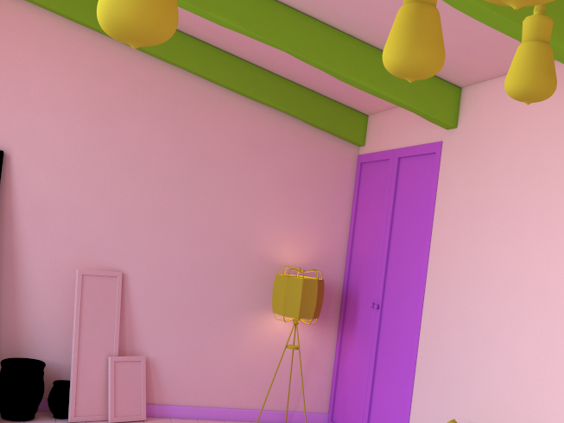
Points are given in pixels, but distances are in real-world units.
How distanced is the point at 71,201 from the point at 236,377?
7.15 feet

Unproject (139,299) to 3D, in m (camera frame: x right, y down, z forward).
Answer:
(-1.27, 0.79, 6.73)

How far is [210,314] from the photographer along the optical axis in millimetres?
6902

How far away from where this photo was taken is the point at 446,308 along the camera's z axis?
17.3ft

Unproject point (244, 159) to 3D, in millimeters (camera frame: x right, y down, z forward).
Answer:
(-339, -472, 6972)

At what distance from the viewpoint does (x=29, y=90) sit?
647cm

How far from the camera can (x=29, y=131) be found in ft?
21.2

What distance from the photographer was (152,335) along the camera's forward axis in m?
6.76

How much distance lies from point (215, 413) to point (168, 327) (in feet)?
2.96

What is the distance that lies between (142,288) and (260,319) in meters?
1.12

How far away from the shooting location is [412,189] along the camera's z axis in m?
6.08

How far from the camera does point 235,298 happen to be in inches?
274

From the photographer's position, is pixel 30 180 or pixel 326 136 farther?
pixel 326 136

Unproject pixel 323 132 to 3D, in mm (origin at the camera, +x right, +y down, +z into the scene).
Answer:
(382, -730, 7172)

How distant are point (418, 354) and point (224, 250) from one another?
2.13m

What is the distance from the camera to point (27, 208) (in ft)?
21.2

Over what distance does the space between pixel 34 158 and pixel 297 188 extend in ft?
7.70

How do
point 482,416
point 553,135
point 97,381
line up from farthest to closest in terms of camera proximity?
point 97,381
point 482,416
point 553,135

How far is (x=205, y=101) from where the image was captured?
22.6 ft

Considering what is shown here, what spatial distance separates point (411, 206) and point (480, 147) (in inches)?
41.6

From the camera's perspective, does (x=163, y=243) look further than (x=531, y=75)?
Yes

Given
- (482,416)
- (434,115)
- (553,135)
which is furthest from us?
(434,115)

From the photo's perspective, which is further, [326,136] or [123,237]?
[326,136]
